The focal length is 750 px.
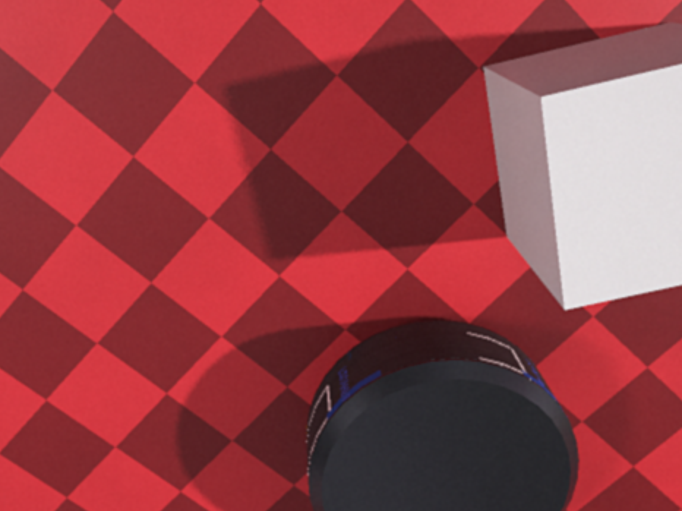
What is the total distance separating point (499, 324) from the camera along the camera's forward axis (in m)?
0.251

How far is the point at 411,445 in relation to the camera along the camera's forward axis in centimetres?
22.5

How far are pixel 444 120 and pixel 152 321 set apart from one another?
11.2cm

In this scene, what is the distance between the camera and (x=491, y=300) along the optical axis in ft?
0.813

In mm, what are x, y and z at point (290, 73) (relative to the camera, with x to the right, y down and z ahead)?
(-15, -53, 218)

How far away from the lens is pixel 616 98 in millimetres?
172

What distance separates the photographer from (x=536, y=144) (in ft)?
0.599

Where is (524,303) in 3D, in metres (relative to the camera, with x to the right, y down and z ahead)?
(0.060, 0.016, 0.249)

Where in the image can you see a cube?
(640,160)

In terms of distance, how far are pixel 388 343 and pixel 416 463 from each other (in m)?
0.037

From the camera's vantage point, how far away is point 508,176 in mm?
219

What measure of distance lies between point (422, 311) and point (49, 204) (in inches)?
4.84

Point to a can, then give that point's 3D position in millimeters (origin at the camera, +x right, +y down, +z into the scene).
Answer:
(438, 453), at (29, 60, 226)

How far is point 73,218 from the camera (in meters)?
0.229

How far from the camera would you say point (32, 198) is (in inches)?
8.89

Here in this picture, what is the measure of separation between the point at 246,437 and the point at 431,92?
0.132 meters
